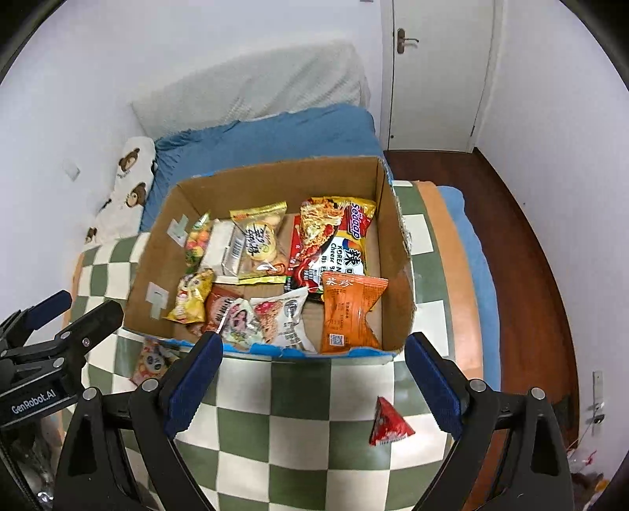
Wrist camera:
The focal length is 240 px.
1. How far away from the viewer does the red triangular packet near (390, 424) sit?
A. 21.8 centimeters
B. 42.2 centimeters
A.
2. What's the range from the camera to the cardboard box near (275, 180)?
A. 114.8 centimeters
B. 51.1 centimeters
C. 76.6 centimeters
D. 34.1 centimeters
D.
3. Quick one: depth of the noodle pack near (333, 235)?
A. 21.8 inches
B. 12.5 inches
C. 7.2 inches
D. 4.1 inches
B.
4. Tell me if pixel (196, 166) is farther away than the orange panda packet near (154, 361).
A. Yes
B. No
A.
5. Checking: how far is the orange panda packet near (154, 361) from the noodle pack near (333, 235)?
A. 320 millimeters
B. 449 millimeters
A.
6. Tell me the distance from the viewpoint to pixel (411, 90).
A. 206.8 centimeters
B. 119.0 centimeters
B.
